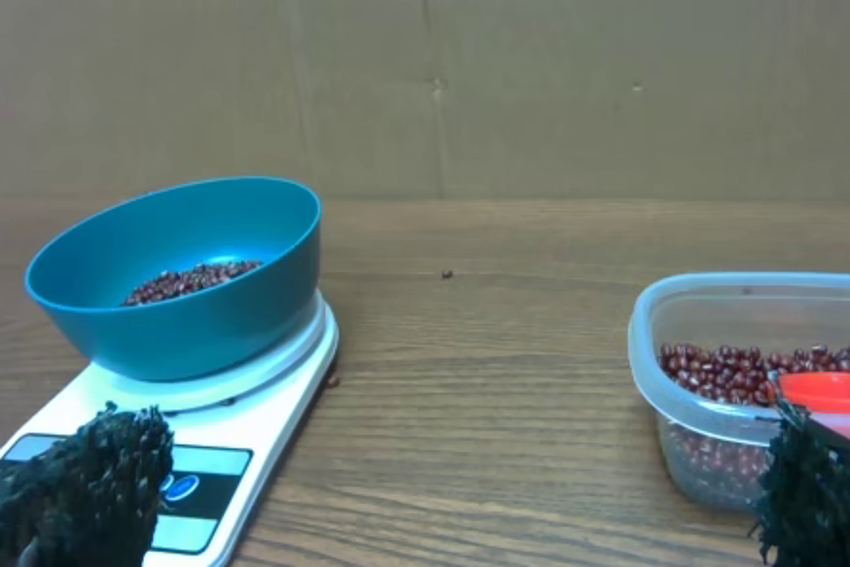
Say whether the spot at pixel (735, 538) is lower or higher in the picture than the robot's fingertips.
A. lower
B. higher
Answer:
A. lower
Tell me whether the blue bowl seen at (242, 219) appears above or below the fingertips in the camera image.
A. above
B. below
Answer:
A. above
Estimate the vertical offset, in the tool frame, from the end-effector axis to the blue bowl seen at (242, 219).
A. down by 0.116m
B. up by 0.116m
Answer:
A. down by 0.116m
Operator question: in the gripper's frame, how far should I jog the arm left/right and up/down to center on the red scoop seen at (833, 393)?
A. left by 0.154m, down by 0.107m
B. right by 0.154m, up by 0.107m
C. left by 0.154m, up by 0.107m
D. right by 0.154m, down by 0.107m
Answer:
D. right by 0.154m, down by 0.107m
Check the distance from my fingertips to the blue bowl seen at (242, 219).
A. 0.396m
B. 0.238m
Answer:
A. 0.396m
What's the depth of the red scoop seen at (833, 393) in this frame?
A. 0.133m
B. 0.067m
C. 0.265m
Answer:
C. 0.265m
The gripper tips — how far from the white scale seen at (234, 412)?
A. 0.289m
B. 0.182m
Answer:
A. 0.289m
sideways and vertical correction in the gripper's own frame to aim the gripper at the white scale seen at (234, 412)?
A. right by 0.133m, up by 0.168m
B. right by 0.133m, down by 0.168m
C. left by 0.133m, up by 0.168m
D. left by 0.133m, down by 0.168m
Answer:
D. left by 0.133m, down by 0.168m
